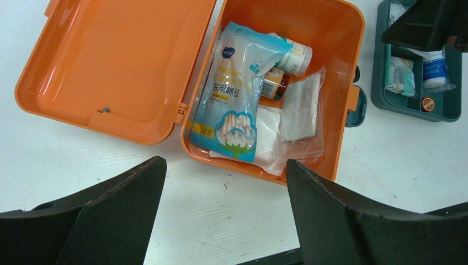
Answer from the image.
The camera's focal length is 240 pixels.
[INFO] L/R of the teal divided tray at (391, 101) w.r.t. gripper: right
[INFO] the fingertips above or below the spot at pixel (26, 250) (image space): above
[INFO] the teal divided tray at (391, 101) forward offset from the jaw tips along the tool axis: 0.223 m
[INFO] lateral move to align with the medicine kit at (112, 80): 0.119 m to the left
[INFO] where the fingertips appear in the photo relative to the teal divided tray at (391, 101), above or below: below
